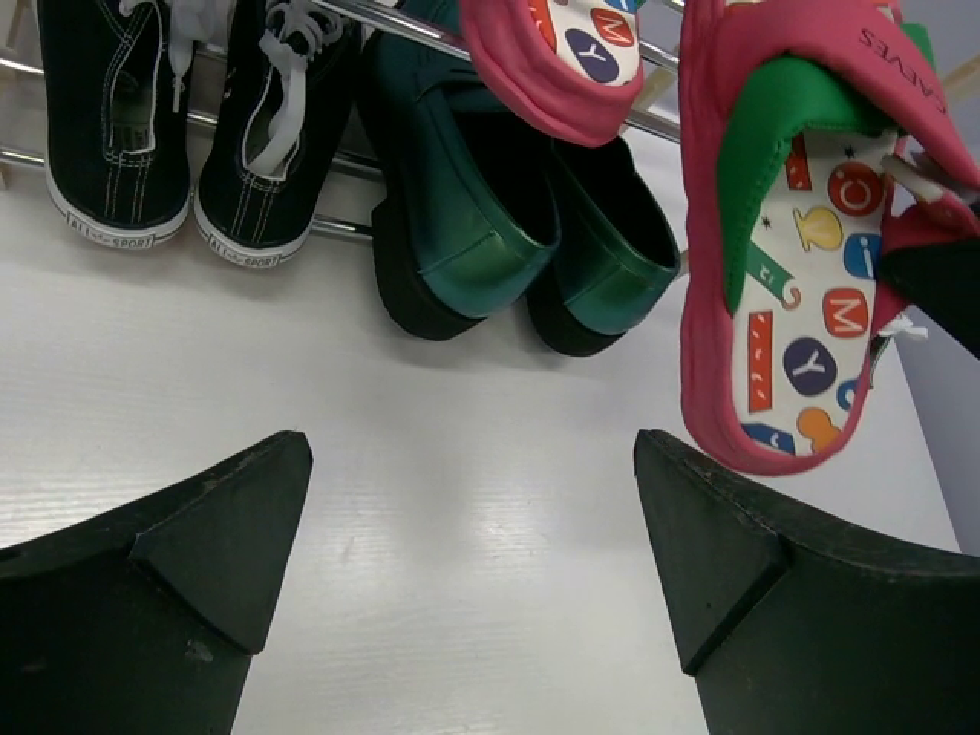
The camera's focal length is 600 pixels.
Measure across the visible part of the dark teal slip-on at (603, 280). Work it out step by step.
Real size ≈ 14.9 cm
Endpoints: (590, 354), (627, 146)
Size in pixels = √((627 - 590)² + (354 - 146)²) = 211 px
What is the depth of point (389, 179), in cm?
37.5
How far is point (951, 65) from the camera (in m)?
0.655
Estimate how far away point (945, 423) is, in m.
0.746
